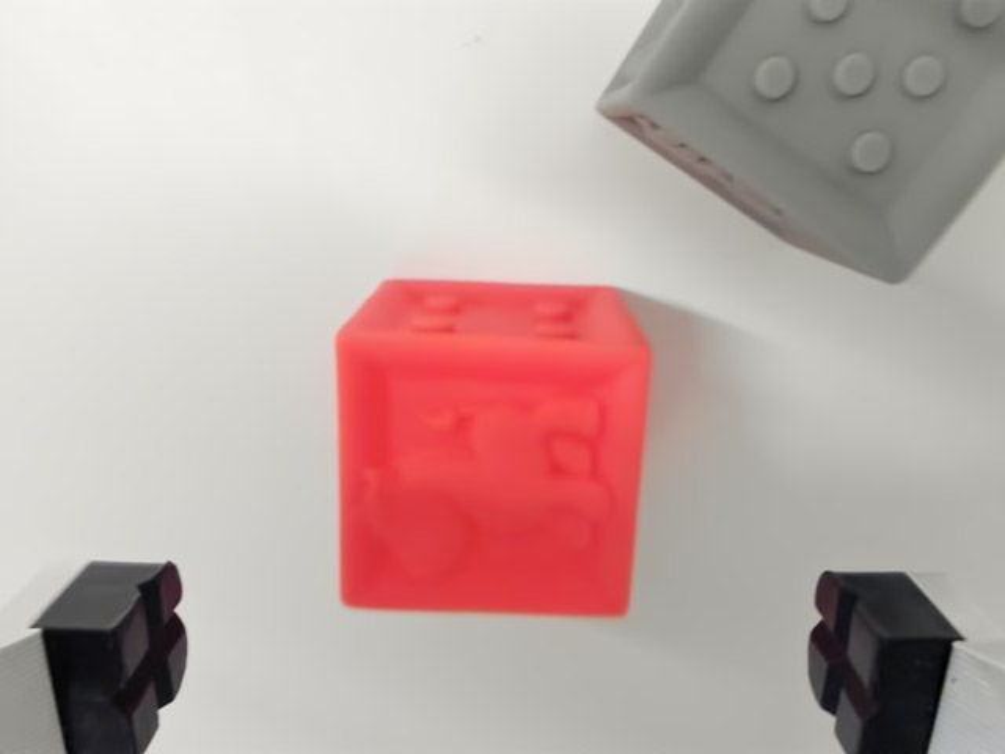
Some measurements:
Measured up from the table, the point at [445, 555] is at 5 cm.
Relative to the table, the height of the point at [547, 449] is 5 cm.
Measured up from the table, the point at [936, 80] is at 5 cm.
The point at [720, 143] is 5 cm above the table.
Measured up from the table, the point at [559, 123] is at 0 cm.
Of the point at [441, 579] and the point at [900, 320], the point at [900, 320] is lower.
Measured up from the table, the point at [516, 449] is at 5 cm.
